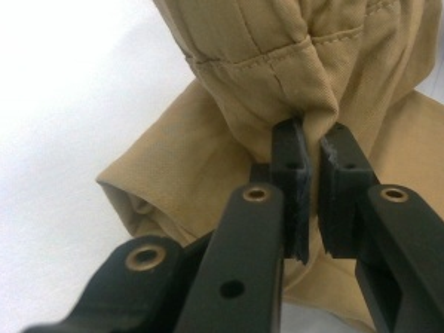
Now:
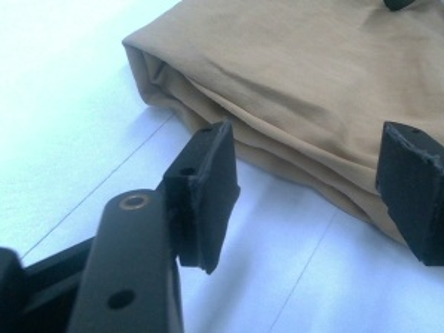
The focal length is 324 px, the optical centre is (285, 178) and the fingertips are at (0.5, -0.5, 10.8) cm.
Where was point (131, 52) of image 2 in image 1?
[109, 190]
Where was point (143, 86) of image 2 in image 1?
[127, 218]
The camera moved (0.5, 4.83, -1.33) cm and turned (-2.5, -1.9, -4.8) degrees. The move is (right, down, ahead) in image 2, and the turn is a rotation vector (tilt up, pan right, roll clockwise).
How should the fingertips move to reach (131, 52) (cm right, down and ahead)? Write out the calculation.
Match in image 1: (109, 190)
Lens distortion: small
With the camera's turn undone = (109, 190) rotated by (2.5, 1.9, 4.8) degrees = (123, 162)
Disparity in y = 162 - 52 = 110 px
Pixels from centre = 162 - 178 = -16 px
Depth = (focal length * move down - pixels from centre * move ahead) / disparity = (324 * 4.83 - (-16) * (-1.33)) / 110 = (1564.92 - 21.28) / 110 = 1543.64 / 110 = 14.0 cm
Right of the camera = (x - centre x) * depth / focal length = (131 - 285) * 14.0 / 324 = -6.7 cm
Down from the camera = (y - centre y) * depth / focal length = (52 - 178) * 14.0 / 324 = -5.4 cm
From the fingertips = (right, down, depth) - fingertips = (-6.7, -5.4, 14.0) - (0.5, -0.5, 10.8) = (-7.2, -4.9, 3.2) cm
Between the fingers? no
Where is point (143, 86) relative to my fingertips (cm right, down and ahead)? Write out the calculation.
Match in image 1: (127, 218)
Lens distortion: small
With the camera's turn undone = (127, 218) rotated by (2.5, 1.9, 4.8) degrees = (138, 191)
Disparity in y = 191 - 86 = 105 px
Pixels from centre = 191 - 178 = 13 px
Depth = (focal length * move down - pixels from centre * move ahead) / disparity = (324 * 4.83 - 13 * (-1.33)) / 105 = (1564.92 - (-17.29)) / 105 = 1582.21 / 105 = 15.1 cm
Right of the camera = (x - centre x) * depth / focal length = (143 - 285) * 15.1 / 324 = -6.6 cm
Down from the camera = (y - centre y) * depth / focal length = (86 - 178) * 15.1 / 324 = -4.3 cm
From the fingertips = (right, down, depth) - fingertips = (-6.6, -4.3, 15.1) - (0.5, -0.5, 10.8) = (-7.1, -3.8, 4.3) cm
Between the fingers? no
